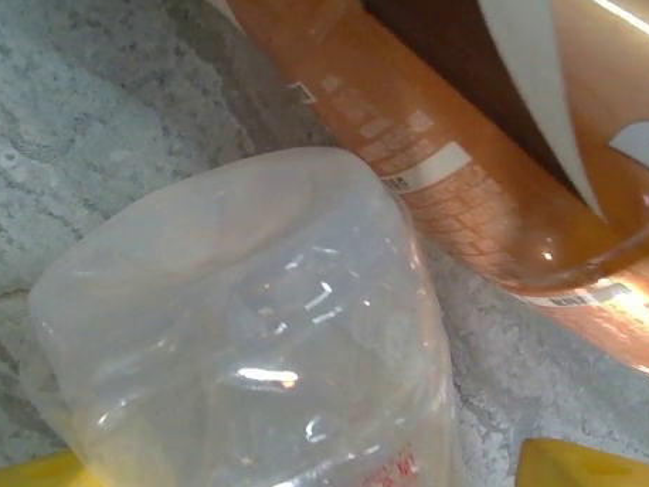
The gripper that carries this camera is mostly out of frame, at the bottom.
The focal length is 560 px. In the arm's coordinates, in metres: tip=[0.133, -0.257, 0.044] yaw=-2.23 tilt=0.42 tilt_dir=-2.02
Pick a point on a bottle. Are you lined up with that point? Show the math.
Bottle: pixel (241, 365)
Where the gripper would land: (318, 470)
Gap right in the image ≈ -0.014 m
Gap up in the image ≈ 0.026 m
Image right, in the arm's axes = (cos(yaw), sin(yaw)) = (cos(-2.23), sin(-2.23)) = (-0.612, -0.790)
Image up, in the arm's axes = (-sin(yaw), cos(yaw)) = (0.790, -0.612)
Move = gap right · image right + gap up · image up = -0.014 · (-0.612, -0.790) + 0.026 · (0.790, -0.612) = (0.029, -0.005) m
Goal = tip + move = (0.133, -0.257) + (0.029, -0.005) = (0.162, -0.262) m
Length of the move = √(0.029² + (-0.005)²) = 0.029 m
Lined up (within 0.02 m)? 0.029 ≥ 0.02, so no
